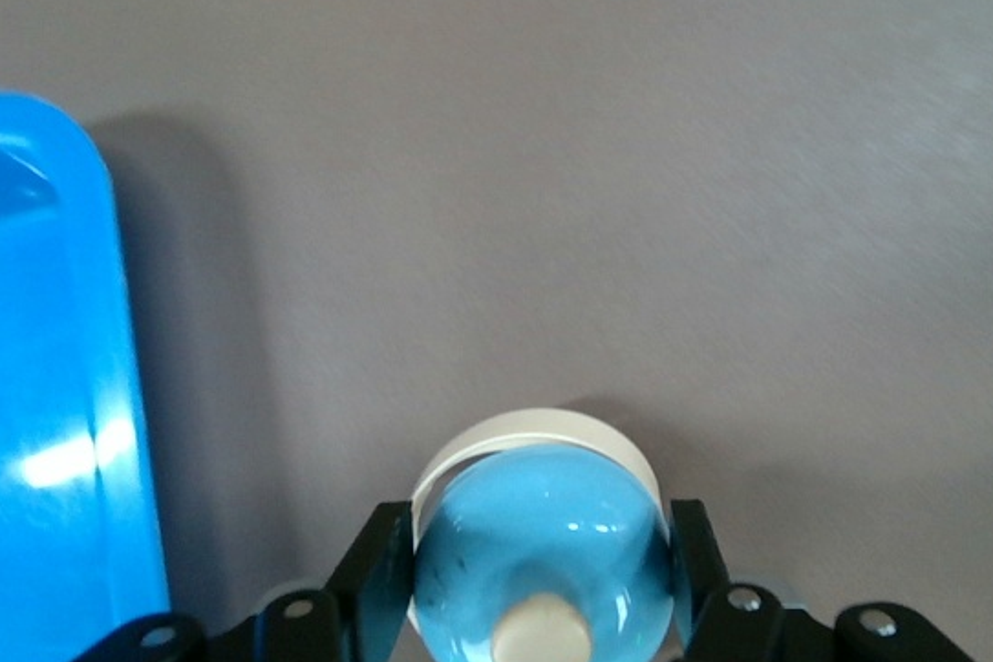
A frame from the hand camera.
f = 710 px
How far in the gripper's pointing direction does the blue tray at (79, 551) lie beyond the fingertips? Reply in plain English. The approach depth from the fingertips to the blue tray is about 3.5 cm.
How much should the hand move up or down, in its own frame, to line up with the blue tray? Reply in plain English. In end-effector coordinates, the vertical delta from the gripper's pointing axis to the blue tray is 2.3 cm down.
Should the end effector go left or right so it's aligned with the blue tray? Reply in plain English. With respect to the fingers, the blue tray is located on the left.
